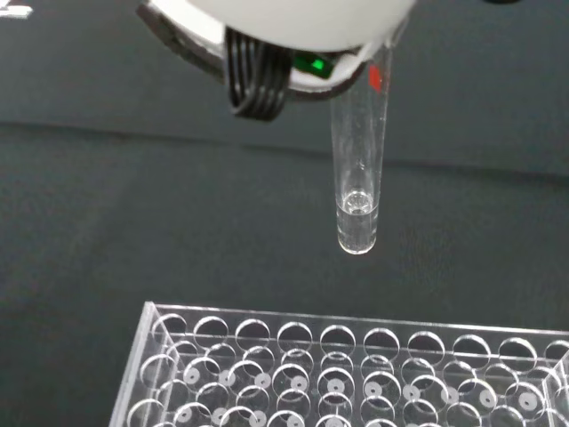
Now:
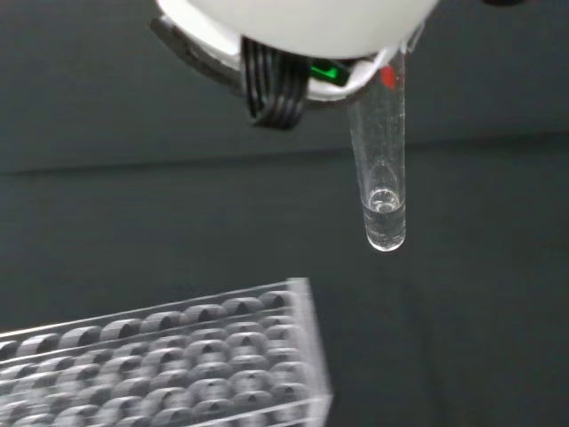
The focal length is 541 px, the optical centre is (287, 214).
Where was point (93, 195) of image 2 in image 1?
[328, 182]
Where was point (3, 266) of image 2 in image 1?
[235, 237]
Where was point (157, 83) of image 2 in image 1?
[403, 76]
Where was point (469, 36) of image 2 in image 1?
out of view
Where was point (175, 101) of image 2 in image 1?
[421, 98]
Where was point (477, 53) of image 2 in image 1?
out of view
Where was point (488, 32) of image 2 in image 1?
out of view
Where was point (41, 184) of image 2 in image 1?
[278, 162]
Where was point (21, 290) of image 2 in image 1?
[251, 265]
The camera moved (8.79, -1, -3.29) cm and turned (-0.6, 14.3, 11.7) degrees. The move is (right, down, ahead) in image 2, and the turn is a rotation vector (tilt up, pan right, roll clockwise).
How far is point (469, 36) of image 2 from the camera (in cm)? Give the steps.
In image 1: out of view, so can't triangulate
Estimated depth ≈ 65.0 cm
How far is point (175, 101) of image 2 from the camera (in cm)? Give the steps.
In image 1: (421, 98)
Lens distortion: small
Without the rotation = (421, 98) rotated by (0.6, -14.3, -11.7) degrees = (258, 84)
Disparity in x = 258 - 175 = 83 px
Pixels from centre = 258 - 287 = -29 px
Depth = (focal length * move right - pixels from centre * move ahead) / disparity = (541 * 8.79 - (-29) * (-3.29)) / 83 = (4755.39 - 95.41) / 83 = 4659.98 / 83 = 56.1 cm
